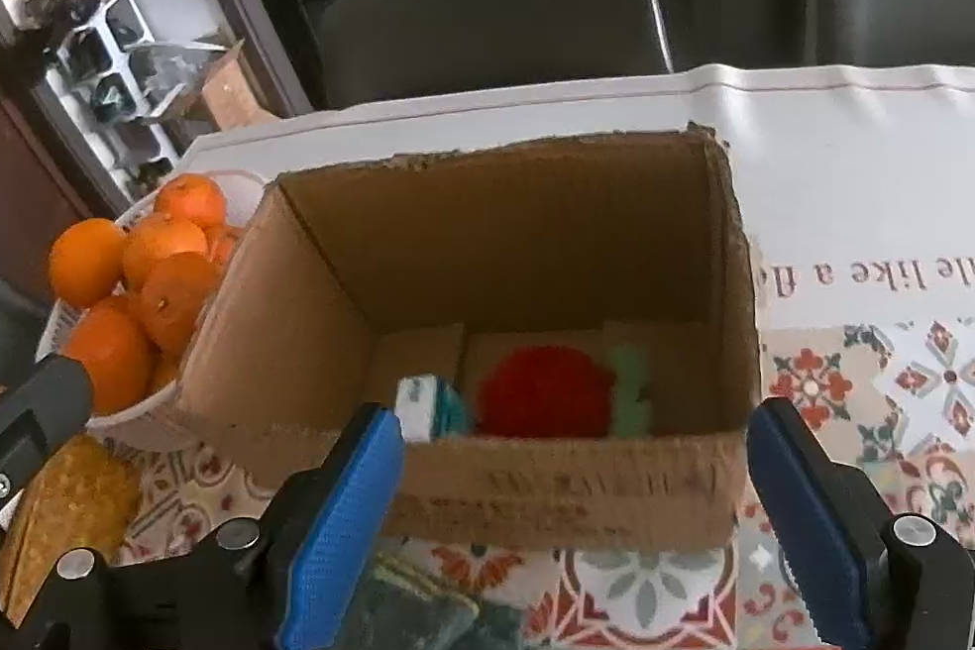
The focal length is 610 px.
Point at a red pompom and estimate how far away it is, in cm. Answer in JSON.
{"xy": [543, 391], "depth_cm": 28.7}
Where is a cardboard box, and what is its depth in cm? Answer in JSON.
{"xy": [367, 275], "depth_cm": 35.5}
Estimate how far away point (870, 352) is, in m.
0.34
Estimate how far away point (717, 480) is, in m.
0.19
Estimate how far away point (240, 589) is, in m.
0.06
